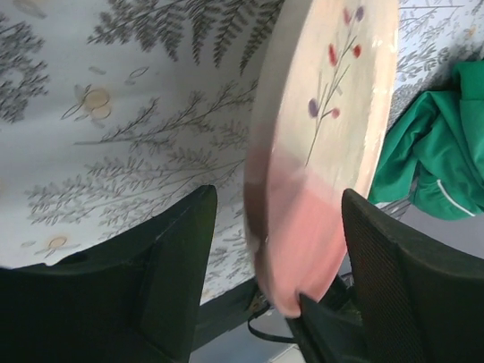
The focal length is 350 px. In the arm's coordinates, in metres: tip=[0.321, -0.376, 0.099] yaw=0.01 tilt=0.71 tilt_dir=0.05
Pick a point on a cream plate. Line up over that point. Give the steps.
Cream plate: pixel (320, 110)
Going straight down, the gripper lands at: (276, 194)
Gap right in the picture: about 0.040 m
Gap up in the picture: about 0.014 m
Picture right, in the arm's axes = (cos(yaw), sin(yaw)) = (cos(0.01), sin(0.01)) = (1.000, 0.010)
Picture up, in the arm's axes = (-sin(yaw), cos(yaw)) = (-0.010, 1.000)
Move = gap right * picture right + gap up * picture up = 0.040 * (1.000, 0.010) + 0.014 * (-0.010, 1.000) = (0.040, 0.014) m
Target = tip + move = (0.321, -0.376) + (0.040, 0.014) = (0.361, -0.362) m
Distance to move = sqrt(0.040^2 + 0.014^2) = 0.042 m
Already lined up (within 0.02 m)? 0.042 >= 0.02, so no
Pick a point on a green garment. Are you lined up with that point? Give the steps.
Green garment: pixel (468, 139)
Going straight down, the gripper lands at: (276, 194)
Gap right in the picture: about 0.262 m
Gap up in the picture: about -0.146 m, ignoring height (the point only appears above the landing spot because of the viewpoint)
Picture right, in the arm's axes = (cos(yaw), sin(yaw)) = (cos(0.01), sin(0.01)) = (1.000, 0.010)
Picture up, in the arm's axes = (-sin(yaw), cos(yaw)) = (-0.010, 1.000)
Move = gap right * picture right + gap up * picture up = 0.262 * (1.000, 0.010) + (-0.146) * (-0.010, 1.000) = (0.263, -0.143) m
Target = tip + move = (0.321, -0.376) + (0.263, -0.143) = (0.584, -0.519) m
Distance to move = sqrt(0.263^2 + (-0.143)^2) = 0.299 m
Lined up (within 0.02 m)? 0.299 >= 0.02, so no
